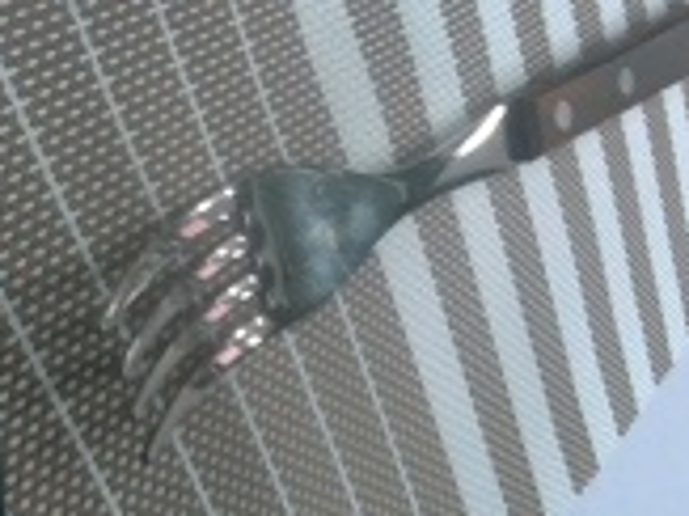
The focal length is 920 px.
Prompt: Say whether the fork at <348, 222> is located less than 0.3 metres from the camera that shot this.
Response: yes

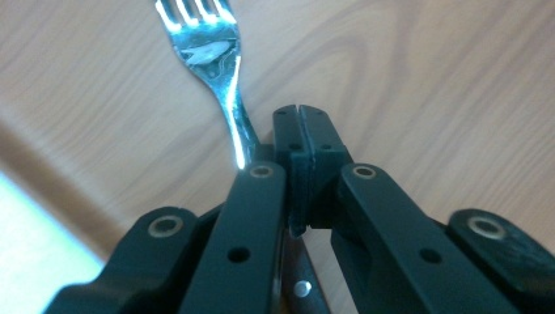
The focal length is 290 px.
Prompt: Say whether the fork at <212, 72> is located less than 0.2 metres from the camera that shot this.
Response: yes

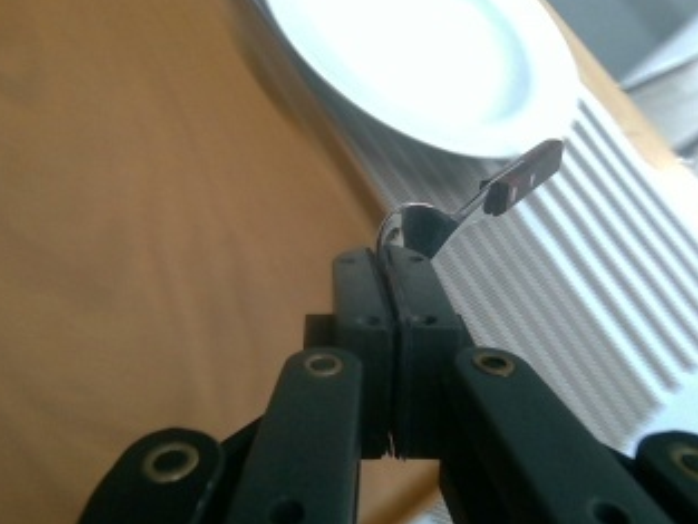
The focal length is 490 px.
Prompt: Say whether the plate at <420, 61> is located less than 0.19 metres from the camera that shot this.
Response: no

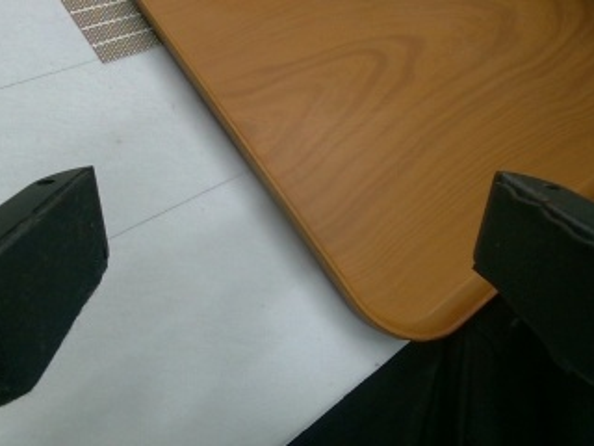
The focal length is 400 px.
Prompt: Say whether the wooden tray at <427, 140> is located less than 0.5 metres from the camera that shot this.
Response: yes

